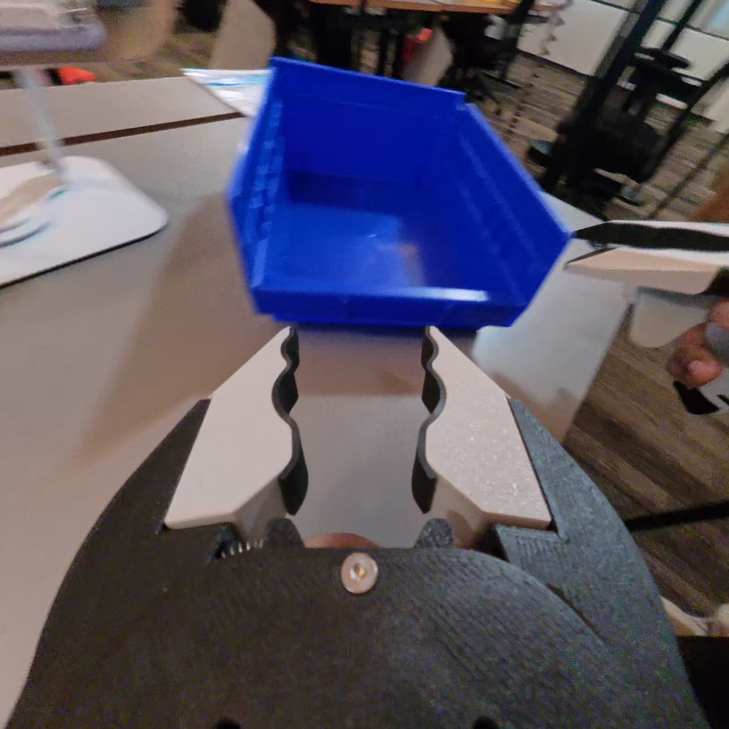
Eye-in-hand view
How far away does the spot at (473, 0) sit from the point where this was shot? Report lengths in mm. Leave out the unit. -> 2507
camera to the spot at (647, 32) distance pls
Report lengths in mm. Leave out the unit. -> 1020
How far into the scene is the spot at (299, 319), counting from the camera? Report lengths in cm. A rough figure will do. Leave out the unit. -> 23
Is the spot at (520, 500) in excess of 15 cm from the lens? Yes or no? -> no
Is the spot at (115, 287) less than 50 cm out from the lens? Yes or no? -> yes
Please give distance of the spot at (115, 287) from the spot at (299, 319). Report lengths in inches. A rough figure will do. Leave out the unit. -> 6
